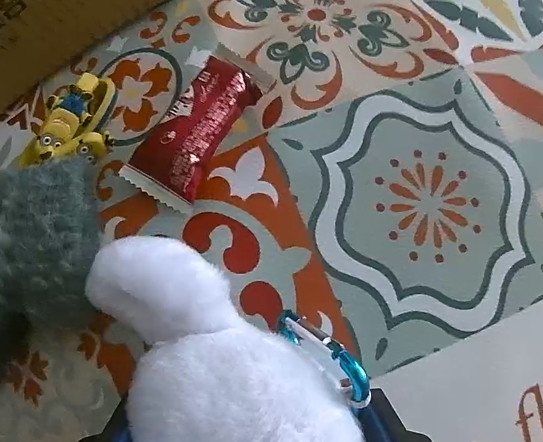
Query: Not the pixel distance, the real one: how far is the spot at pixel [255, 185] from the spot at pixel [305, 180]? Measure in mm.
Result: 18
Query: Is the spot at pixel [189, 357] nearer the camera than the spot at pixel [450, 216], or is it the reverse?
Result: spot at pixel [189, 357]
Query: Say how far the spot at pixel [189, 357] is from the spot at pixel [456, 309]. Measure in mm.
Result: 94
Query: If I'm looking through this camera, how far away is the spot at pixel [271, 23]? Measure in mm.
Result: 169
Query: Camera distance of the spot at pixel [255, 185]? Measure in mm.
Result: 150
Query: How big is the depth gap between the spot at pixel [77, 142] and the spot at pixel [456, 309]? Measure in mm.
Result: 21
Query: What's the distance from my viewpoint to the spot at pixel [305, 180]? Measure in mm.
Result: 148
